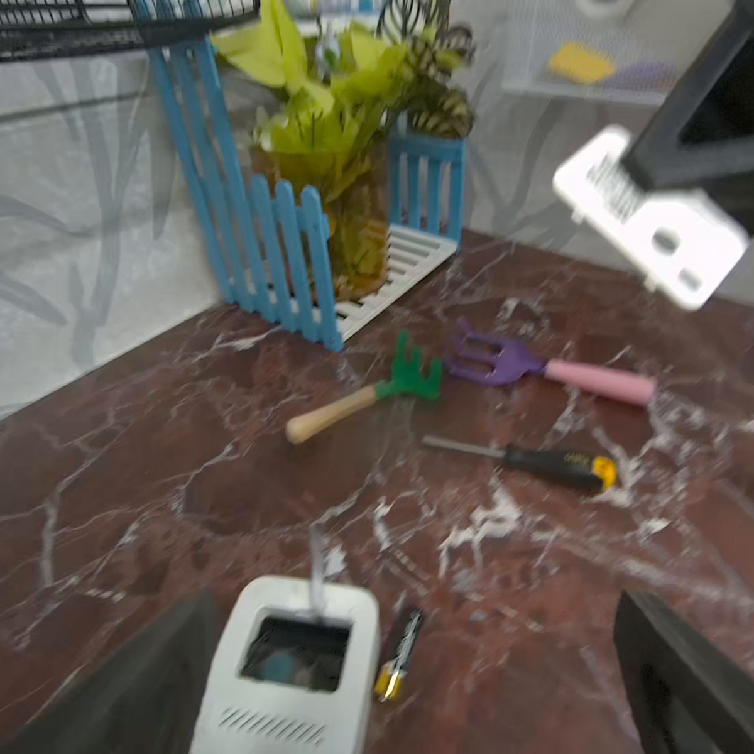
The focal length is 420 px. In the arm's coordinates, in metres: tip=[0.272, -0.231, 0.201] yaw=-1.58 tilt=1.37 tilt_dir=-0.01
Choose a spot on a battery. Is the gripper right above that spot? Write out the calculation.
Battery: pixel (400, 652)
Where the gripper would land: below the image
Offset right in the image ≈ -0.010 m
Offset up in the image ≈ 0.059 m
Image right, in the arm's axes = (cos(yaw), sin(yaw)) = (cos(-1.58), sin(-1.58)) = (-0.009, -1.000)
Image up, in the arm's axes = (-sin(yaw), cos(yaw)) = (1.000, -0.009)
Move = offset right × image right + offset up × image up = -0.010 × (-0.009, -1.000) + 0.059 × (1.000, -0.009) = (0.059, 0.009) m
New position = tip + move = (0.272, -0.231) + (0.059, 0.009) = (0.331, -0.222) m
Length of the move = √(0.059² + 0.009²) = 0.060 m
Lined up (within 0.02 m)? 0.060 ≥ 0.02, so no
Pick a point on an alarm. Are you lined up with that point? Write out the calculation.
Alarm: pixel (288, 658)
Where the gripper would land: below the image
Offset right in the image ≈ -0.071 m
Offset up in the image ≈ 0.049 m
Image right, in the arm's axes = (cos(yaw), sin(yaw)) = (cos(-1.58), sin(-1.58)) = (-0.009, -1.000)
Image up, in the arm's axes = (-sin(yaw), cos(yaw)) = (1.000, -0.009)
Move = offset right × image right + offset up × image up = -0.071 × (-0.009, -1.000) + 0.049 × (1.000, -0.009) = (0.050, 0.071) m
New position = tip + move = (0.272, -0.231) + (0.050, 0.071) = (0.322, -0.160) m
Length of the move = √(0.050² + 0.071²) = 0.087 m
Lined up (within 0.02 m)? 0.087 ≥ 0.02, so no
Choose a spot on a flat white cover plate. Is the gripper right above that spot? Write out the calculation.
Flat white cover plate: pixel (655, 222)
Where the gripper would land: below the image
Offset right in the image ≈ 0.077 m
Offset up in the image ≈ 0.091 m
Image right, in the arm's axes = (cos(yaw), sin(yaw)) = (cos(-1.58), sin(-1.58)) = (-0.009, -1.000)
Image up, in the arm's axes = (-sin(yaw), cos(yaw)) = (1.000, -0.009)
Move = offset right × image right + offset up × image up = 0.077 × (-0.009, -1.000) + 0.091 × (1.000, -0.009) = (0.090, -0.078) m
New position = tip + move = (0.272, -0.231) + (0.090, -0.078) = (0.362, -0.309) m
Length of the move = √(0.090² + (-0.078)²) = 0.119 m
Lined up (within 0.02 m)? 0.119 ≥ 0.02, so no
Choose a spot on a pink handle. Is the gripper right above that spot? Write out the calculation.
Pink handle: pixel (602, 381)
Where the gripper would land: below the image
Offset right in the image ≈ 0.187 m
Offset up in the image ≈ 0.285 m
Image right, in the arm's axes = (cos(yaw), sin(yaw)) = (cos(-1.58), sin(-1.58)) = (-0.009, -1.000)
Image up, in the arm's axes = (-sin(yaw), cos(yaw)) = (1.000, -0.009)
Move = offset right × image right + offset up × image up = 0.187 × (-0.009, -1.000) + 0.285 × (1.000, -0.009) = (0.283, -0.190) m
New position = tip + move = (0.272, -0.231) + (0.283, -0.190) = (0.555, -0.421) m
Length of the move = √(0.283² + (-0.190)²) = 0.341 m
Lined up (within 0.02 m)? 0.341 ≥ 0.02, so no
